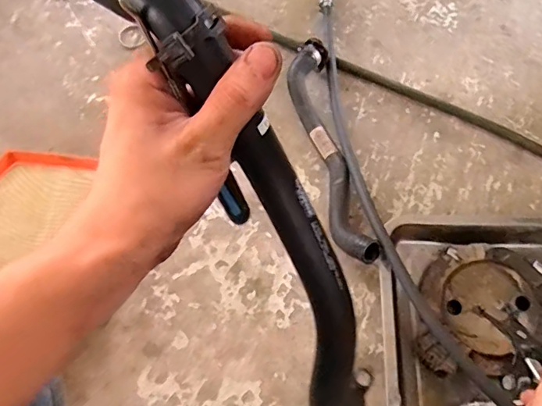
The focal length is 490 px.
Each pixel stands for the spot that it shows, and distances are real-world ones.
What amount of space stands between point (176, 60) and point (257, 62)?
3.7 centimetres

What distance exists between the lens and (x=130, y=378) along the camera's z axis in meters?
0.61

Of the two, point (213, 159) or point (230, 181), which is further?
point (230, 181)

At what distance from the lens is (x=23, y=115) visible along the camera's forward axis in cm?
78.6

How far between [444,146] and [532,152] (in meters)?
0.12

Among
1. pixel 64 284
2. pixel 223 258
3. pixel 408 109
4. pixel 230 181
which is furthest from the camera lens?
pixel 408 109

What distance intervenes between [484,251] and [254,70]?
0.51 m

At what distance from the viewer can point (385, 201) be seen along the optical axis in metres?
0.71

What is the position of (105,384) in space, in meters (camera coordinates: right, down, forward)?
(-0.203, 0.222, 0.606)

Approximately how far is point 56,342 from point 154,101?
12.1 cm

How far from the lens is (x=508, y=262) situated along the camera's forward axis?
63.3 cm

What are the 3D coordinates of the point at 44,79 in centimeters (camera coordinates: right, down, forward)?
(-37.2, -20.4, 81.4)

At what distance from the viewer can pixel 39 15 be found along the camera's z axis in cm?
87.7

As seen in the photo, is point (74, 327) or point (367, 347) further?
point (367, 347)

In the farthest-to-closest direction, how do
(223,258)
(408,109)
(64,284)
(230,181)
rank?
(408,109) > (223,258) > (230,181) > (64,284)

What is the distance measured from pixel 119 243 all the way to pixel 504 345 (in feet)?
1.79

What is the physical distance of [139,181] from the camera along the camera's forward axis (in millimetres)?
227

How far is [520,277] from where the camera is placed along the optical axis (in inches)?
24.64

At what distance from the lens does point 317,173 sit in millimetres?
727

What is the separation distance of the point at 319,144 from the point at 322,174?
4.5 cm

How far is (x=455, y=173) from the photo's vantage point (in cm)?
72.8

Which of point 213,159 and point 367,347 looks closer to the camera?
point 213,159

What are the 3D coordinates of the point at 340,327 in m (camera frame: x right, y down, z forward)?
(0.042, 0.075, 0.299)
